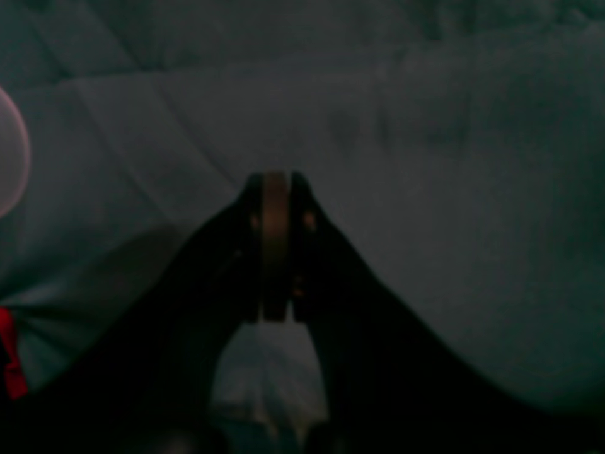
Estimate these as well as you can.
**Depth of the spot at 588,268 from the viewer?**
13.2 centimeters

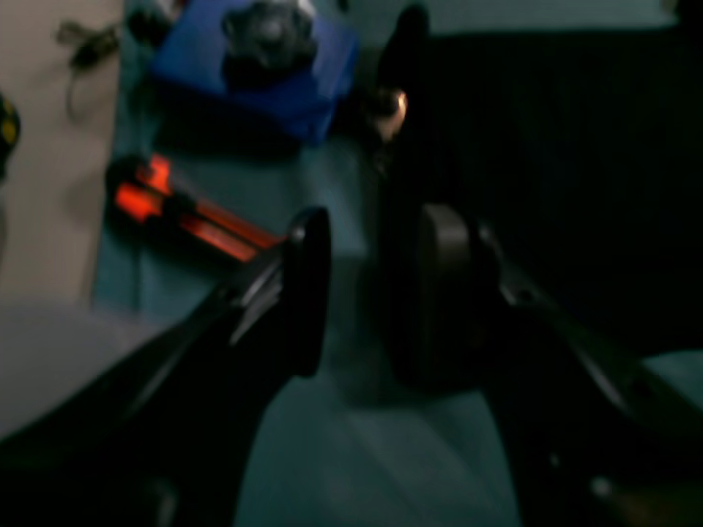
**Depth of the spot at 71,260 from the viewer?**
26.9 centimeters

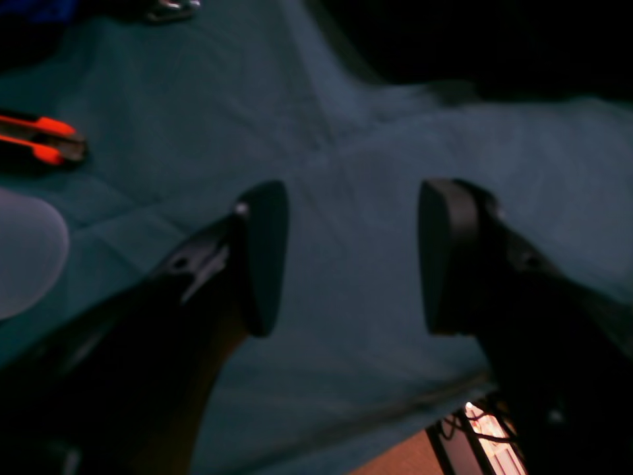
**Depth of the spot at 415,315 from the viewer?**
21.0 centimeters

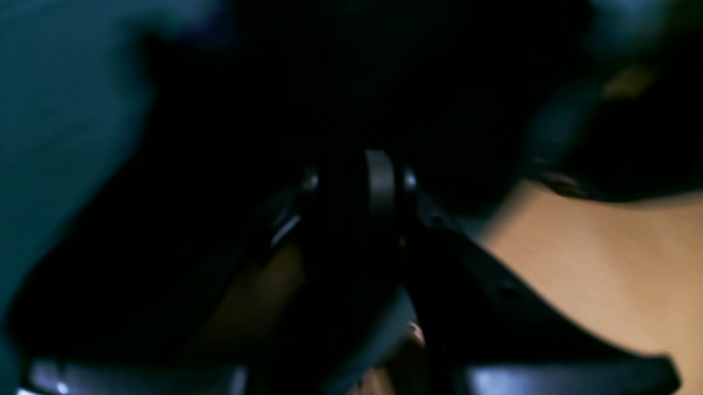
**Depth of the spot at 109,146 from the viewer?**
17.3 centimeters

